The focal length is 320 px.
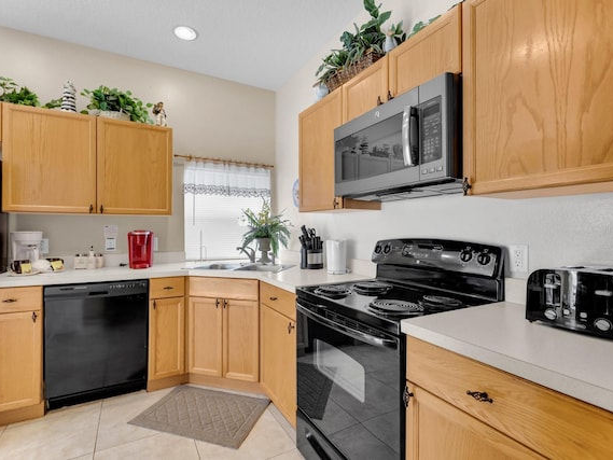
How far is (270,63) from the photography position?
122 inches

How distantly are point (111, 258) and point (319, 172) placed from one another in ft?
6.63

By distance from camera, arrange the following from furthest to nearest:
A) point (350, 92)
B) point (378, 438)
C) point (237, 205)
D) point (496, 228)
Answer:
point (237, 205)
point (350, 92)
point (496, 228)
point (378, 438)

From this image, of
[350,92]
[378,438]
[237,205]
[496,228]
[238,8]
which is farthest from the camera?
[237,205]

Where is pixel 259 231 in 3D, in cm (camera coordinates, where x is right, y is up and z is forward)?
(-45, -1, 299)

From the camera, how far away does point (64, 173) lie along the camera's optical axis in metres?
2.41

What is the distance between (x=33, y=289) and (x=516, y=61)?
2.87 metres

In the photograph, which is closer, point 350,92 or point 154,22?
point 350,92

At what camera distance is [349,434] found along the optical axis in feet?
4.62

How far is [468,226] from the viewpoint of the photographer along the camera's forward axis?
5.47 ft

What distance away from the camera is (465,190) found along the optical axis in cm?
131

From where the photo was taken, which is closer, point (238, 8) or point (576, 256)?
point (576, 256)

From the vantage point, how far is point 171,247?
314 cm

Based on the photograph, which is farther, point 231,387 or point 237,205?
point 237,205

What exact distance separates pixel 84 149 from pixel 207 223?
4.06 feet

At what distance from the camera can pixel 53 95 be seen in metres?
2.70

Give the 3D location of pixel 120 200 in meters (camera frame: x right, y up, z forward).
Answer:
(-1.54, 0.24, 2.61)

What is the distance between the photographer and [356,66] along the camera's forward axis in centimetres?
197

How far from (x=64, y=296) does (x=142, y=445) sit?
1105 millimetres

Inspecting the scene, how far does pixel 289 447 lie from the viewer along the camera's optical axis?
186 cm

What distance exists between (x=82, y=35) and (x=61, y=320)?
2.31 m

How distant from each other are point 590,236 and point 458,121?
2.14 ft

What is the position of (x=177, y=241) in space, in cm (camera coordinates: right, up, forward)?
(-129, -12, 316)
